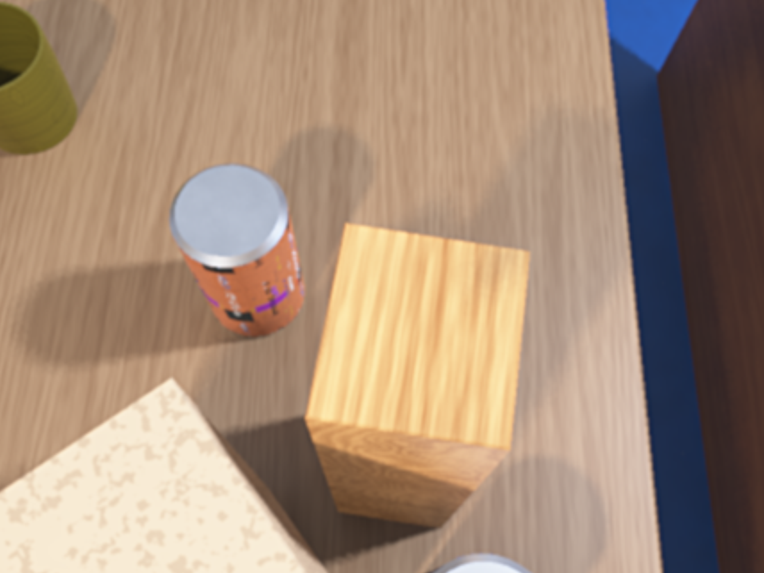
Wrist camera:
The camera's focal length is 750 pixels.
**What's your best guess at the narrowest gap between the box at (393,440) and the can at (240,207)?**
2.9 inches.

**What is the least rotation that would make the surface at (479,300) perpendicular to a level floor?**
90 deg.

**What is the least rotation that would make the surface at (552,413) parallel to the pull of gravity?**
90 deg.

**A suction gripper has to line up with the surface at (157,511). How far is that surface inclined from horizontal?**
0 deg.

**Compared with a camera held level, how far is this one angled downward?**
67 deg.

